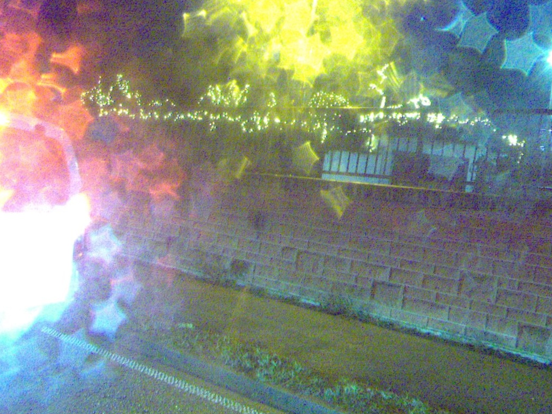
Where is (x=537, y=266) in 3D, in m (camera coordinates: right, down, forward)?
(2.90, 0.64, 5.99)

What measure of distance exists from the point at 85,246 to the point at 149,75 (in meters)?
18.6

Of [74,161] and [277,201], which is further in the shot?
[277,201]

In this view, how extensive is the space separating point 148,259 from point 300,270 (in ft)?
9.28

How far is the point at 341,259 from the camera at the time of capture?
7.12 m

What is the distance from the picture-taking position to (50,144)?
391cm

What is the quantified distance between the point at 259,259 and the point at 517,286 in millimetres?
3421

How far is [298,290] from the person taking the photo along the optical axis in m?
7.37

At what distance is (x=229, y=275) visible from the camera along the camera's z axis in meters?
7.97

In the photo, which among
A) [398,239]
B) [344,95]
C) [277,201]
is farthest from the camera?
[344,95]

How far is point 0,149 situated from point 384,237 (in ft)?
15.4

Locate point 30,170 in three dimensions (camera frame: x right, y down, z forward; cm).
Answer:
(-175, -25, 372)

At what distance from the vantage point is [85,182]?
13.3ft

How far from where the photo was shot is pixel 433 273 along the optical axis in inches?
257

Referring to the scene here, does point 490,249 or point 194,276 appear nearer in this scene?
point 490,249

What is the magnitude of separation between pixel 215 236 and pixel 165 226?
1057 mm

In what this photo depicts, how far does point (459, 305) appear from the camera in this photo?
6.33 meters

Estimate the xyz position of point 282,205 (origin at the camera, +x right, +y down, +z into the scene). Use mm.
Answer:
(97, -18, 7623)

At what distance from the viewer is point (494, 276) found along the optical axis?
6.18m

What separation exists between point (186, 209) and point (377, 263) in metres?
3.26

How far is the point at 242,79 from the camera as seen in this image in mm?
20977

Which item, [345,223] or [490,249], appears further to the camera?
[345,223]

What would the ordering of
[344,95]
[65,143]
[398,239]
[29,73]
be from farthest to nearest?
[29,73] → [344,95] → [398,239] → [65,143]
